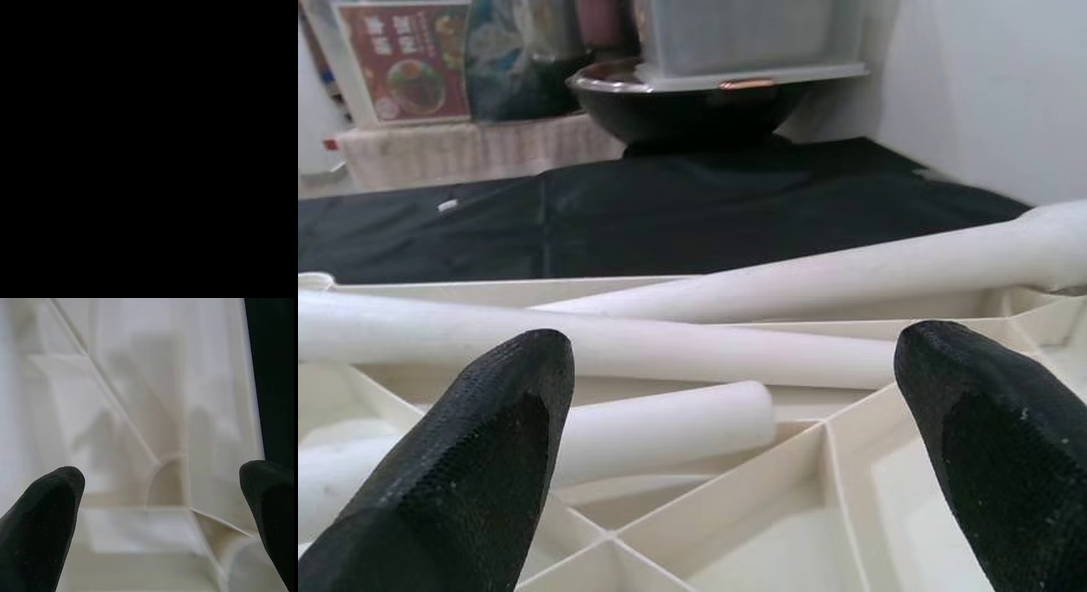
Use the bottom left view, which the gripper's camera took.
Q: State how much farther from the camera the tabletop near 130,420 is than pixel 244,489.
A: That's about 4.7 inches.
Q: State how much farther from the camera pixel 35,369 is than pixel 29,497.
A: That's about 6.2 inches.
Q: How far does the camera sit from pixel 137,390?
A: Roughly 9.0 inches from the viewpoint.
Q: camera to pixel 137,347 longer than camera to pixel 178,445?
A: Yes.
